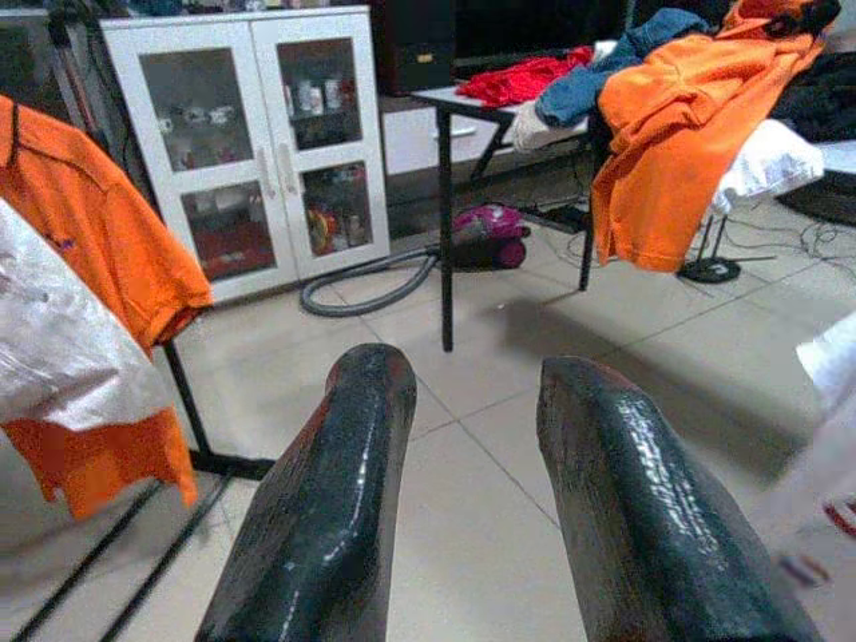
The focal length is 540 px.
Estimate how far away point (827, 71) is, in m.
0.752
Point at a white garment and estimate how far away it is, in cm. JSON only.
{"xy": [75, 373], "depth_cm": 64.6}
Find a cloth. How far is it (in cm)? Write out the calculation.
Location: (512, 86)
Edges: (470, 96), (587, 63)
Span in the image = √((587 − 470)² + (96 − 63)²) = 122 px
Real span ≈ 24.4 cm
Distance = focal length × real span / span in the image = 540 × 24.4 / 122 = 108.0 cm
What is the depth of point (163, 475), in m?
0.877
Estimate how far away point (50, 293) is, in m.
0.612
